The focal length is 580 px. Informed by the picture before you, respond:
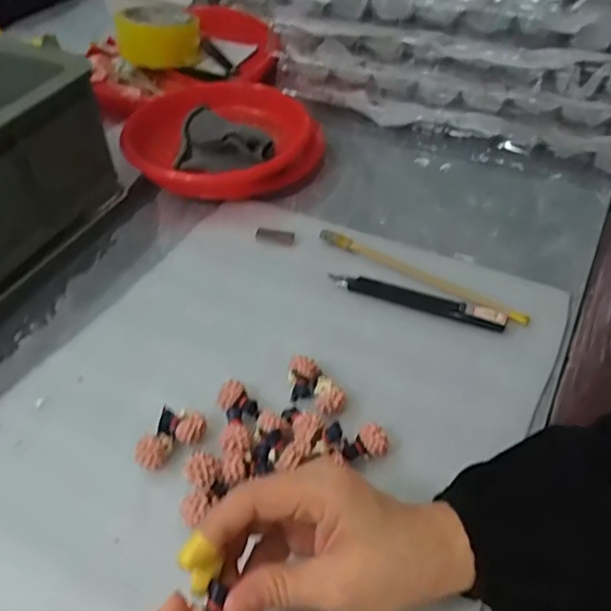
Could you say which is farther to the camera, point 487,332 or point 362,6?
point 362,6

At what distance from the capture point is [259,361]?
16.59 inches

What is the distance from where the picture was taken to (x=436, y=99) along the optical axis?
576 mm

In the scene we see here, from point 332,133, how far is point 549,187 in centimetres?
23.1

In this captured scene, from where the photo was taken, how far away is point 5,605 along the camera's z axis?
0.31 m

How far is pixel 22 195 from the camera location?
0.46m

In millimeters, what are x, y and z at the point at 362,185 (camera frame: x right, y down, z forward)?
(56, -117, 568)

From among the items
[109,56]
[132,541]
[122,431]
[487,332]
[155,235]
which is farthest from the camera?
[109,56]

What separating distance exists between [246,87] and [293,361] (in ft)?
1.10

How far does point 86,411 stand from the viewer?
394 millimetres

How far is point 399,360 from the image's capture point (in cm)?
41.5

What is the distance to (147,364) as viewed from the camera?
1.394ft

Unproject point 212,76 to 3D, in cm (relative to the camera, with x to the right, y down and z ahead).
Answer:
(-11.4, -28.1, 71.3)

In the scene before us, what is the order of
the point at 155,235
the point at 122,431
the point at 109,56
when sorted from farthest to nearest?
1. the point at 109,56
2. the point at 155,235
3. the point at 122,431

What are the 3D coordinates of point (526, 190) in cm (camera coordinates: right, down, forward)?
(21.6, -11.3, 56.8)

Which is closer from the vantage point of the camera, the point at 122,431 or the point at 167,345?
the point at 122,431

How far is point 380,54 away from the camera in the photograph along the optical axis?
58.7cm

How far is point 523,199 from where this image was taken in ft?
1.86

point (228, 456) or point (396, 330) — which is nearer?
point (228, 456)

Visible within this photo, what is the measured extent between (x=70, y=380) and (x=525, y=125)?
18.11 inches

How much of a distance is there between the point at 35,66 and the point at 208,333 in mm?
277

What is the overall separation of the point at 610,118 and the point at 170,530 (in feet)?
1.63

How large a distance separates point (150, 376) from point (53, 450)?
7.9 cm
